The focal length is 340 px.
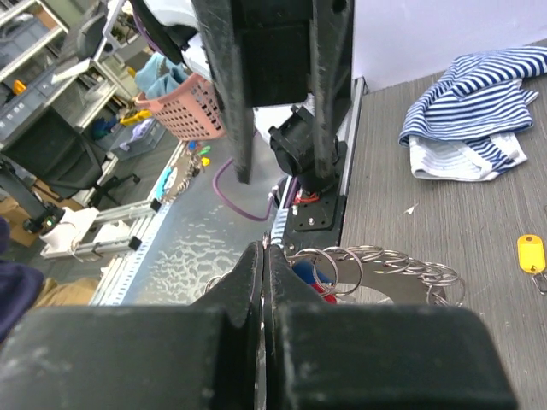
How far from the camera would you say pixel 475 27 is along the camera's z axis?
2.009 feet

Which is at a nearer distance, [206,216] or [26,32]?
[206,216]

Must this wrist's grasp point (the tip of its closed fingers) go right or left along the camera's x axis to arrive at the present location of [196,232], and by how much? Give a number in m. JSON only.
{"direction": "left", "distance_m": 0.152}

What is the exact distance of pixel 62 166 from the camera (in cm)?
279.2

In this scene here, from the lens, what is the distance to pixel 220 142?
3.007ft

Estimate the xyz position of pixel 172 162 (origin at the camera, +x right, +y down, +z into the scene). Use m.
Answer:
(-0.287, -0.137, 0.995)

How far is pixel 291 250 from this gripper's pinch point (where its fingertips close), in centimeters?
40.0

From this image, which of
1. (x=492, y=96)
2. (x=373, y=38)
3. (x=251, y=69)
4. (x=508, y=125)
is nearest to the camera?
(x=251, y=69)

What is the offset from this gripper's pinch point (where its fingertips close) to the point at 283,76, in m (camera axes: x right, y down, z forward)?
(0.011, -0.100, 0.059)

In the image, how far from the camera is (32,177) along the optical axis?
9.623 ft

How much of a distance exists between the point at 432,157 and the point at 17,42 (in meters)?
4.325

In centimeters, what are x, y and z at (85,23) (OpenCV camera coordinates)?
(-38.3, -38.6, 69.1)

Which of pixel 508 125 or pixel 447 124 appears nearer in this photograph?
pixel 508 125

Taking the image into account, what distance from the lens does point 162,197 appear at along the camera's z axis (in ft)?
2.863

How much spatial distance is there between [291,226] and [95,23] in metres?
0.541

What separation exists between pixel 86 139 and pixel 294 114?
2.912 meters

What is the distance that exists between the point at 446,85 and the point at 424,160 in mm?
171

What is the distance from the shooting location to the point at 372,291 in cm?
43.5

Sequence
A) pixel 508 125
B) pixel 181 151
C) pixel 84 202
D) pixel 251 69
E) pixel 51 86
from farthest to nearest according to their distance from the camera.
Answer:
pixel 51 86 > pixel 84 202 > pixel 181 151 > pixel 508 125 > pixel 251 69

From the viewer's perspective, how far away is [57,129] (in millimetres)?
2749

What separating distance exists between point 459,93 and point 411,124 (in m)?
0.083

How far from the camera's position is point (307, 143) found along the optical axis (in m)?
0.487

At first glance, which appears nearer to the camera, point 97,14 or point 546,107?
point 546,107

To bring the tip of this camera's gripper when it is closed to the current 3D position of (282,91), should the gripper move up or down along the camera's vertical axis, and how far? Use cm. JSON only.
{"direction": "up", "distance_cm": 9.3}

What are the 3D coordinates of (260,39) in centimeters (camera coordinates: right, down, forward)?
(-0.5, -9.8, 19.4)

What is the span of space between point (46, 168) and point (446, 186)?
3.062 meters

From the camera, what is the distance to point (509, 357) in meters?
0.320
